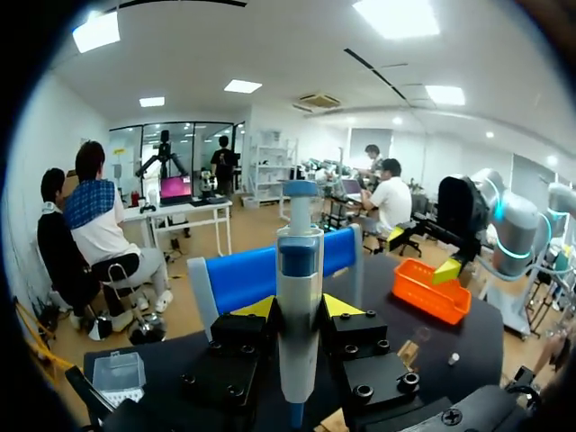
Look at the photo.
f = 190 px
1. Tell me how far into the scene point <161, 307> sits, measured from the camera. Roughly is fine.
approx. 1.18 metres
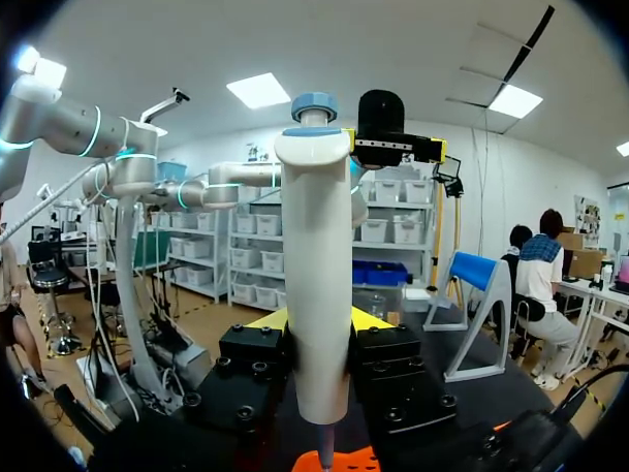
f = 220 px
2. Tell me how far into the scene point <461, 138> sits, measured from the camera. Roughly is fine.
approx. 2.29 metres
